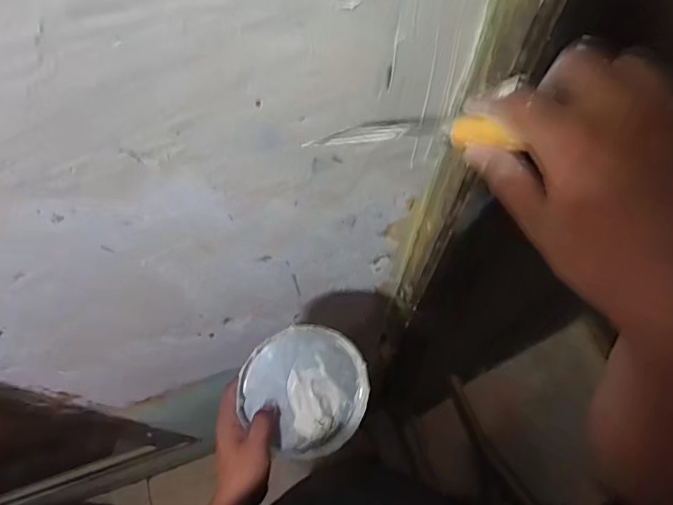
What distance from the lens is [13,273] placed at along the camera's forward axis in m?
0.409

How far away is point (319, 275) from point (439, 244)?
17.5 centimetres

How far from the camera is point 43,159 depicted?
0.307m

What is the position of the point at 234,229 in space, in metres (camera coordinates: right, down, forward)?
(-0.103, -0.023, 0.460)

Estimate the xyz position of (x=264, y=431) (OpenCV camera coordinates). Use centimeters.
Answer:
(-7.8, 19.4, 49.4)

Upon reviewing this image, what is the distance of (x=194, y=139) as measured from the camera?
0.340 m

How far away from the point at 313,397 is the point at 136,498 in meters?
1.568

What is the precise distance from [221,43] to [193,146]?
9.1 cm

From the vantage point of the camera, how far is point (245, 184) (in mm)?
406

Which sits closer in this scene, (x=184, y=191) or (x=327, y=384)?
(x=184, y=191)

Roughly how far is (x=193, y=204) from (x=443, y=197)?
26.0cm

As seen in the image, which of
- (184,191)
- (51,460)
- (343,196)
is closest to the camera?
(184,191)

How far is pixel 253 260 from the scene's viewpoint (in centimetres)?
53.7

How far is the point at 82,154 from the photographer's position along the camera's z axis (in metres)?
0.316

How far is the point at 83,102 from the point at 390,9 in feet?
0.665

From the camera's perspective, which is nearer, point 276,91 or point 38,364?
point 276,91

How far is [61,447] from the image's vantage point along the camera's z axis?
151.7 cm

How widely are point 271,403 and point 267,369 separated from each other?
1.49 inches

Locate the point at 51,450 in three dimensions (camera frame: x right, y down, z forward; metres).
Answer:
(-0.945, 0.656, 1.507)

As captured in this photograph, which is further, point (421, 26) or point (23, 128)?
point (421, 26)

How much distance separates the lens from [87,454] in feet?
5.091

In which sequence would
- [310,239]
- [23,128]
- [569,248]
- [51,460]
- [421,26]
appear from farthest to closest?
[51,460], [310,239], [421,26], [23,128], [569,248]

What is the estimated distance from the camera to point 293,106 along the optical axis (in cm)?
34.4
